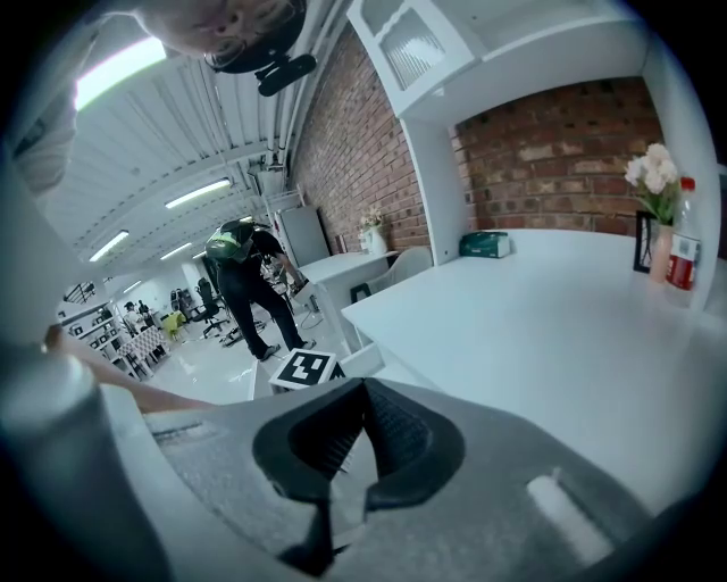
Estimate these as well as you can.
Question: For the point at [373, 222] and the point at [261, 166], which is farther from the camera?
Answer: the point at [261, 166]

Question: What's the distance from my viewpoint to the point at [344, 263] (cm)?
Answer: ~130.5 cm

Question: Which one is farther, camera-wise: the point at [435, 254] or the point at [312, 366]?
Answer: the point at [435, 254]

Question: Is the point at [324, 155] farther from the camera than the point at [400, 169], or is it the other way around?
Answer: the point at [324, 155]

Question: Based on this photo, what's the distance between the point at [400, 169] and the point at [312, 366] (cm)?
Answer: ~108.3 cm

